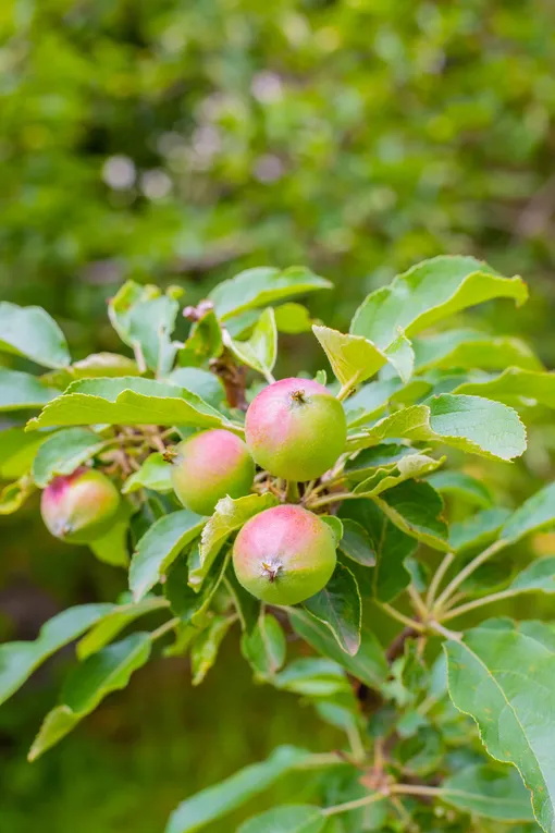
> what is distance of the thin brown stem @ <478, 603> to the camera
Maybe 46.0 centimetres.
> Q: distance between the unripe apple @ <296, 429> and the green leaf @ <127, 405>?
Approximately 5.8 centimetres.
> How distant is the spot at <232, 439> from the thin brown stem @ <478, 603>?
Close to 14.3 centimetres.
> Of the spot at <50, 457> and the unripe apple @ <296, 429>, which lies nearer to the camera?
The unripe apple @ <296, 429>.
